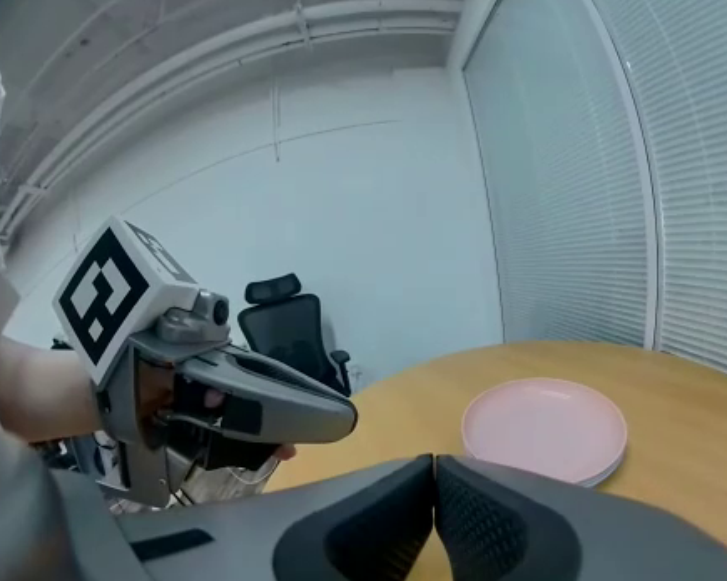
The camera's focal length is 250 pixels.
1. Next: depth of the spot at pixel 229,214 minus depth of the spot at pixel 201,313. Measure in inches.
74.8
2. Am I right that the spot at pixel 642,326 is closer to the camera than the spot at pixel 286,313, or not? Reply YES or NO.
YES
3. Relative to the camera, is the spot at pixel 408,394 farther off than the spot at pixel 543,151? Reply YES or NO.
NO
